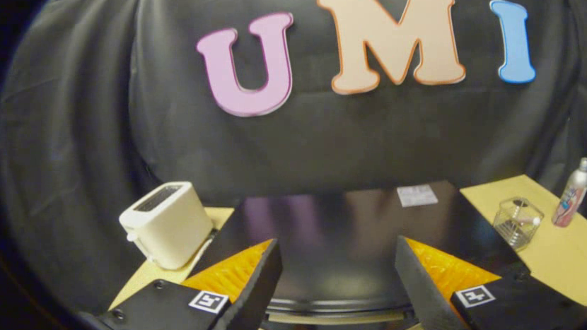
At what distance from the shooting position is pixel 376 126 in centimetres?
54.3

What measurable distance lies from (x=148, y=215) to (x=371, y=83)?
0.590 meters

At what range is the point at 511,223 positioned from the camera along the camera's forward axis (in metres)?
0.279

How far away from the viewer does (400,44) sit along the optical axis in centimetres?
43.4

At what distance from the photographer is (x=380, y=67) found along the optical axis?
1.554 ft

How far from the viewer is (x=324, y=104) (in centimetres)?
54.8

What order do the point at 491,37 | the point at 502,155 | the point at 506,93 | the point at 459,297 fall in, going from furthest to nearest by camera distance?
the point at 502,155 → the point at 506,93 → the point at 491,37 → the point at 459,297

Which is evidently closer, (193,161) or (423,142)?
(423,142)

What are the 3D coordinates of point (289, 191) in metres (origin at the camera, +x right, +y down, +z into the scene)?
(-0.013, 0.091, 0.687)

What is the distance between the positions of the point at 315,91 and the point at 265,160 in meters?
0.261

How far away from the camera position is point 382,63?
46.6 centimetres

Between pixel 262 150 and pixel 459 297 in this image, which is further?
pixel 262 150

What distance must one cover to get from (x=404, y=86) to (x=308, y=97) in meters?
0.240

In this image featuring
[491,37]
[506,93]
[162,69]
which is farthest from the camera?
[162,69]

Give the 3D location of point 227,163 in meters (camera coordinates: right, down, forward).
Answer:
(-0.204, -0.003, 0.693)

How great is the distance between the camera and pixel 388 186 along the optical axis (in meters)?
0.609

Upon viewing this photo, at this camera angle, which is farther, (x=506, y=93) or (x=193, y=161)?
(x=193, y=161)

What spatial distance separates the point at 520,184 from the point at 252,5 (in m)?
0.974

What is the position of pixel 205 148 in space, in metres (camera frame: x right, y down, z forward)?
(-0.277, -0.053, 0.688)

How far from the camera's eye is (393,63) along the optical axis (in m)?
0.460

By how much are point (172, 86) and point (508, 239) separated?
3.199 ft

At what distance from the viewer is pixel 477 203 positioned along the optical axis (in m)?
0.440

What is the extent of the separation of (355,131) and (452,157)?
29.3cm
